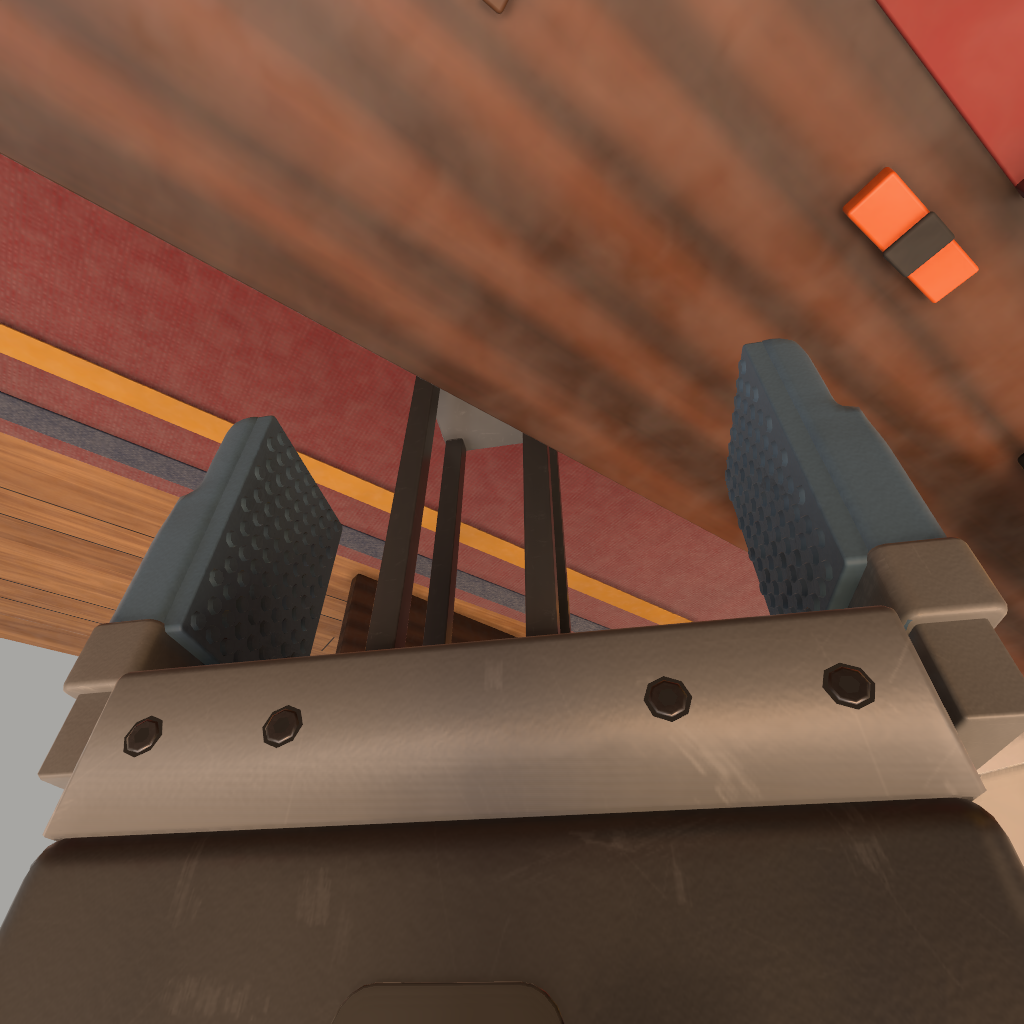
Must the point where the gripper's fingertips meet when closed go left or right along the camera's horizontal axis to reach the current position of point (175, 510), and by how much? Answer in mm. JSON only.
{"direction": "left", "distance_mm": 62}

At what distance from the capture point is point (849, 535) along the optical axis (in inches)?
3.08

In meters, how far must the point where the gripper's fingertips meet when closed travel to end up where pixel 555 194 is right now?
0.24

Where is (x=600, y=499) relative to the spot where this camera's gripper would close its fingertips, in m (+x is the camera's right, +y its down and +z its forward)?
(0.243, -0.020, 1.471)

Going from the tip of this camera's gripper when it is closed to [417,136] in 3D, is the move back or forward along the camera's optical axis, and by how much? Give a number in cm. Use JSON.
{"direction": "forward", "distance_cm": 15.9}

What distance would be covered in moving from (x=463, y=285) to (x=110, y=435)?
1.44m

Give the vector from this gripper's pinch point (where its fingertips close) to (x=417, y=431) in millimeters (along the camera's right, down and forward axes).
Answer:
(-108, -78, 533)

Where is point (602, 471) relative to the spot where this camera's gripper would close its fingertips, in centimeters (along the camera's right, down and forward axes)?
(7.2, -1.8, 33.2)

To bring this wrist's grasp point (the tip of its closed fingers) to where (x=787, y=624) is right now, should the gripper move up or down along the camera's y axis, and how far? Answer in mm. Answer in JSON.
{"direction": "down", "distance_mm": 26}

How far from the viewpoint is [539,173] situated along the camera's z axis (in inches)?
11.87

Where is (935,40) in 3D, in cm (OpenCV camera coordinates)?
(18.8, -20.9, 25.8)

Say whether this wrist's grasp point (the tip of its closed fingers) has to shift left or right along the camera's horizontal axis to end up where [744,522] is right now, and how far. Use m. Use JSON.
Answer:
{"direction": "right", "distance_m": 0.050}

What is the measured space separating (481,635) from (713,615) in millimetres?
823

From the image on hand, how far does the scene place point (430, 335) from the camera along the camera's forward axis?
1.221ft

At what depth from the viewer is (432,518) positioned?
1.65m

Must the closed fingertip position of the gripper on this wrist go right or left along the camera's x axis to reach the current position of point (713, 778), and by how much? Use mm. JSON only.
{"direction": "right", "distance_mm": 19}

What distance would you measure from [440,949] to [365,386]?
4.434 ft

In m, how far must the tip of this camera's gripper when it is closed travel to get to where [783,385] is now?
0.06

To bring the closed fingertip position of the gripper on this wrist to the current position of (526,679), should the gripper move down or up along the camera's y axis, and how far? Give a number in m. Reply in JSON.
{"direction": "down", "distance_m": 0.033}

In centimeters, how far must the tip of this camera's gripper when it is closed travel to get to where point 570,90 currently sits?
23.6
